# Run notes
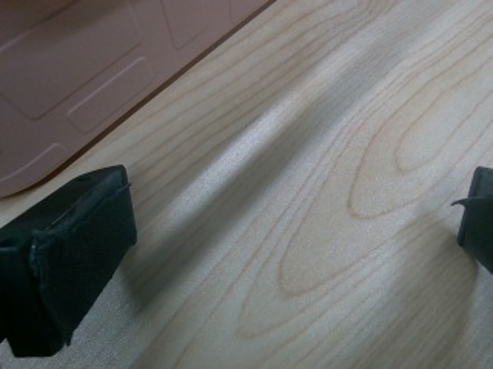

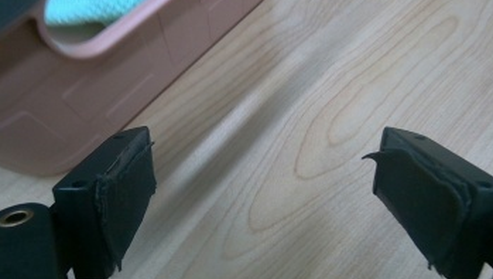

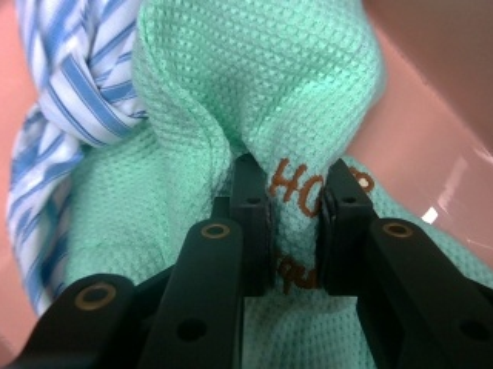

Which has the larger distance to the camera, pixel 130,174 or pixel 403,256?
pixel 130,174
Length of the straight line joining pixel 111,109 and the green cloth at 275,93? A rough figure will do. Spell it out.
five centimetres
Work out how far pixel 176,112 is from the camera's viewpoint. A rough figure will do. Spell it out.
nine centimetres
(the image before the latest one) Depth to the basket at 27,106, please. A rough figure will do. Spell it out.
nine centimetres
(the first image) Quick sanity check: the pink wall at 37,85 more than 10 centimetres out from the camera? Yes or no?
no
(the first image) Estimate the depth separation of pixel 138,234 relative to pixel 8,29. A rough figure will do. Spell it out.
three centimetres
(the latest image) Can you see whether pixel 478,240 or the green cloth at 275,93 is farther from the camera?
pixel 478,240
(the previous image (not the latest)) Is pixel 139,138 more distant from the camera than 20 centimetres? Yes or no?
no
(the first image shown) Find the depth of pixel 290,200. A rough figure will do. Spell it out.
ten centimetres
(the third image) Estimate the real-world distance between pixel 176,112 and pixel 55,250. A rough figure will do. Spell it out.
six centimetres
